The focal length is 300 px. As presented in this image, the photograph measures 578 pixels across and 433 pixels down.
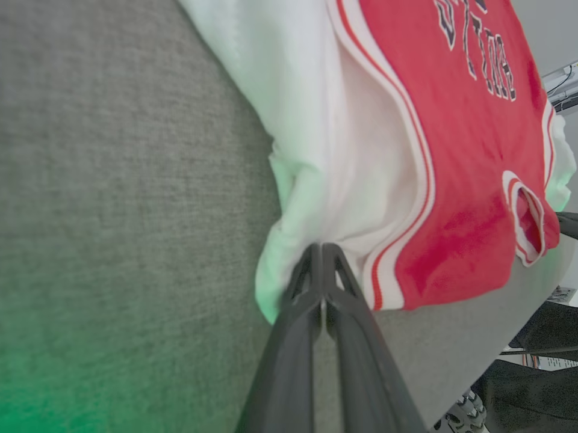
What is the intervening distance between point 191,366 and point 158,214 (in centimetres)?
4.3

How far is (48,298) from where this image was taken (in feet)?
0.231

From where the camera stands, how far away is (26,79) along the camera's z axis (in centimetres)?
7.0

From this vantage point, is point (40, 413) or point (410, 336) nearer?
point (40, 413)

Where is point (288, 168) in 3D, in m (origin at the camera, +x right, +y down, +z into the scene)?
(0.000, -0.015, 0.095)

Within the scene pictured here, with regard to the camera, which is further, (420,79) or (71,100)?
(420,79)

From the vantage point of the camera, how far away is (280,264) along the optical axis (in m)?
0.090

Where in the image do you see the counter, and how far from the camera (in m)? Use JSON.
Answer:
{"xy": [90, 180], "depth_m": 0.075}

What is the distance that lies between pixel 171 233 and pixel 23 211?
0.101 feet

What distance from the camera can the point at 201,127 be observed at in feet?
0.290

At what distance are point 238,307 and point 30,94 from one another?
0.243 feet

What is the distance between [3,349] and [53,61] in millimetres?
66

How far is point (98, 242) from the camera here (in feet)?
0.247

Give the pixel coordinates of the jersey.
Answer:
(457, 151)

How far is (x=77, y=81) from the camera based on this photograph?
0.247ft

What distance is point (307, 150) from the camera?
3.40 inches

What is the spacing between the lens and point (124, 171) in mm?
78

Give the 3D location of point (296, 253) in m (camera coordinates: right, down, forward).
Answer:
(0.002, 0.011, 0.089)

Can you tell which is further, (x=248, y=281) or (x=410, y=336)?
(x=410, y=336)
